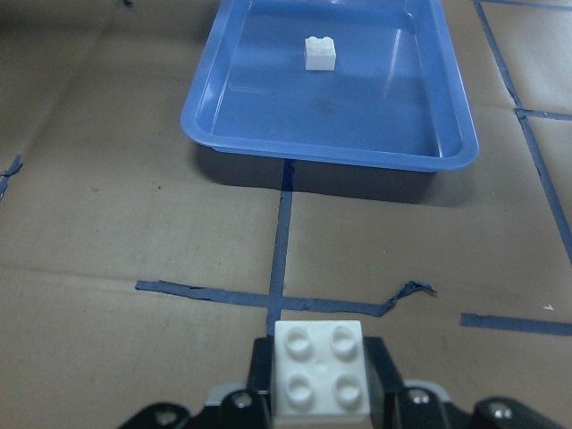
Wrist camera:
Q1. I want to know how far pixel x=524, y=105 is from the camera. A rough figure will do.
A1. 451 millimeters

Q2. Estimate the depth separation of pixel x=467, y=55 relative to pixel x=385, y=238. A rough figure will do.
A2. 166 millimeters

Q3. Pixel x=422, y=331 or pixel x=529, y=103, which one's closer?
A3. Pixel x=422, y=331

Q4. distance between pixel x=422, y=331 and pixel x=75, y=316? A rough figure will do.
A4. 240 millimeters

